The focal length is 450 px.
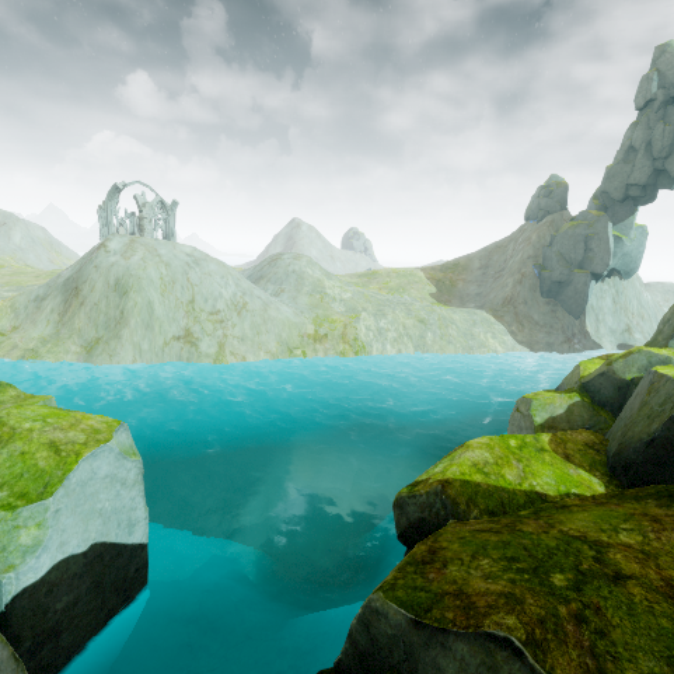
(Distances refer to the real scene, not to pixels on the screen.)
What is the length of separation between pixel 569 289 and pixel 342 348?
27.9 m

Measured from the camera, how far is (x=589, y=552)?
231 inches

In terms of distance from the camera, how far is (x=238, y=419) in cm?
3001

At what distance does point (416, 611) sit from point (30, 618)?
23.2 ft

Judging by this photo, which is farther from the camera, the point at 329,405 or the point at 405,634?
the point at 329,405

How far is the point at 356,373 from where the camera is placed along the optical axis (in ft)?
125

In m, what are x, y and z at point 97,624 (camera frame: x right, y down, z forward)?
(-5.29, 6.37, 9.36)

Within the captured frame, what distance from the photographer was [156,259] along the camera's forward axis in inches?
1365

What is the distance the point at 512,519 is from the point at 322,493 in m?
21.5

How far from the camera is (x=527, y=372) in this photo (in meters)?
43.9

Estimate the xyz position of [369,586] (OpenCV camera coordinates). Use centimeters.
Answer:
(126, 967, 1648)

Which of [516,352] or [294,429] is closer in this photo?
[294,429]

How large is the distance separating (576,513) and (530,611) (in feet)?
11.0

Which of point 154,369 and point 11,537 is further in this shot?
point 154,369

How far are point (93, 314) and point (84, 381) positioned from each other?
5.34m

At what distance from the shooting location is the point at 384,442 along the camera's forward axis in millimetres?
34101

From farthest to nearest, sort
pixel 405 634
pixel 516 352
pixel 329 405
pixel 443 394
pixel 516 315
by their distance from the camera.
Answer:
pixel 516 315, pixel 516 352, pixel 443 394, pixel 329 405, pixel 405 634

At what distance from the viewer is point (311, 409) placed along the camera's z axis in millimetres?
33401

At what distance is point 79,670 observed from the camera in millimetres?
9195

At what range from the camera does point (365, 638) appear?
19.2 ft

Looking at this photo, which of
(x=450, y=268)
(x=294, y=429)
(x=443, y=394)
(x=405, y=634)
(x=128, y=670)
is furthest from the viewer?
(x=450, y=268)

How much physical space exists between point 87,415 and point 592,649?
1052 centimetres

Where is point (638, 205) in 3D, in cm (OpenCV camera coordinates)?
(3339, -1430, 5124)
